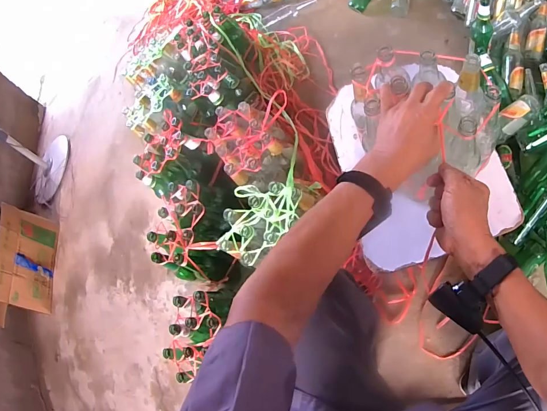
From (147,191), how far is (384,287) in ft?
3.01

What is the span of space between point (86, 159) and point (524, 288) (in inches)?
71.52

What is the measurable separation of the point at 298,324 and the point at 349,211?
13.5 cm

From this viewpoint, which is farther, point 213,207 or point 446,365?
point 213,207

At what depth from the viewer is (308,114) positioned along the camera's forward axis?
1068 mm

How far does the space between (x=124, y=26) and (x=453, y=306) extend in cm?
236.3

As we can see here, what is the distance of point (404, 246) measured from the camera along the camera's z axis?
25.83 inches

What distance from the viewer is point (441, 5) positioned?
1.02m

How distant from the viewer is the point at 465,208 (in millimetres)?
356

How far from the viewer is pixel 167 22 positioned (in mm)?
1688

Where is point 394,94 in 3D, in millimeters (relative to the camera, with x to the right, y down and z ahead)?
(173, -165, 483)

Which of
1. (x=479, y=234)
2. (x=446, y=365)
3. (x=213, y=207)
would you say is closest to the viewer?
(x=479, y=234)

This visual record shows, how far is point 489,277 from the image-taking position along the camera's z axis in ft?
1.04

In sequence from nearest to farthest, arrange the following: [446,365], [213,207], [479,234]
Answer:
[479,234], [446,365], [213,207]

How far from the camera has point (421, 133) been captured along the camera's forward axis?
40.6 centimetres

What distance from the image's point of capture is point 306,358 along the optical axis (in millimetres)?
445

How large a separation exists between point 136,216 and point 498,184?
122.1cm

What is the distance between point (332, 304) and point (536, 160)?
673mm

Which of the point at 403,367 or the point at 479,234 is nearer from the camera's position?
the point at 479,234

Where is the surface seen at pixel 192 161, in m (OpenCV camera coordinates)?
(-0.245, -0.124, 1.033)

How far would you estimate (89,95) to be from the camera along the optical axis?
1.83m

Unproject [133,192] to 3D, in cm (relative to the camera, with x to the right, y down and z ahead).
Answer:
(-57.5, -3.9, 135.3)

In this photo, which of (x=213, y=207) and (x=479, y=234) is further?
(x=213, y=207)
